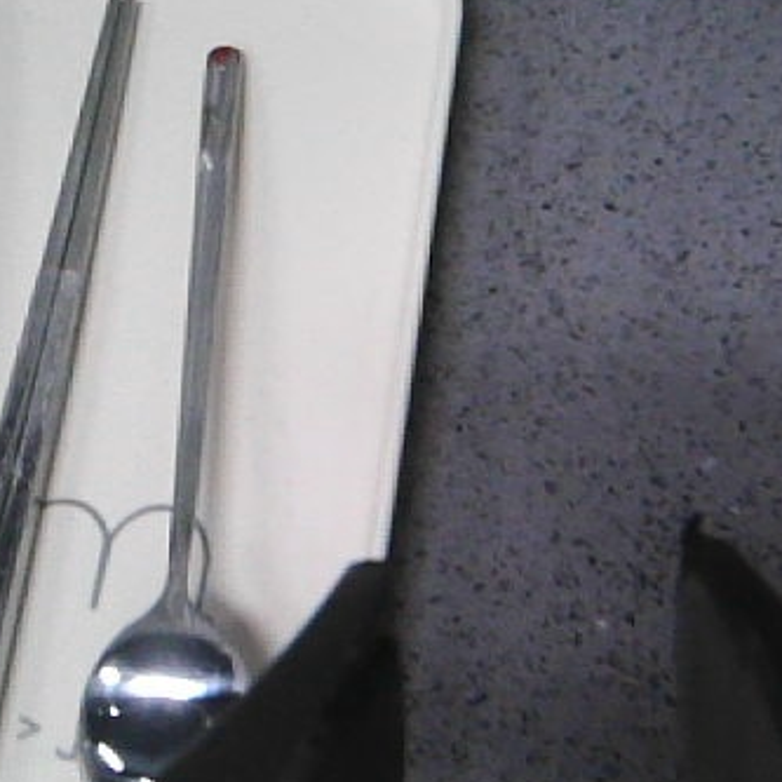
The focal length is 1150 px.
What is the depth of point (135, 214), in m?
0.281
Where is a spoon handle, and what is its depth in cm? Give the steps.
Pixel: (226, 64)
Endpoints: (182, 603), (227, 48)
Apparent size = sqrt((227 - 182)**2 + (603 - 48)**2) = 557 px
Real size ~ 13.5 cm
Distance from the camera = focal length * real size / apparent size = 1150 * 13.5 / 557 = 27.9 cm
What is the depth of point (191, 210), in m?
0.281
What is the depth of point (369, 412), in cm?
26.5
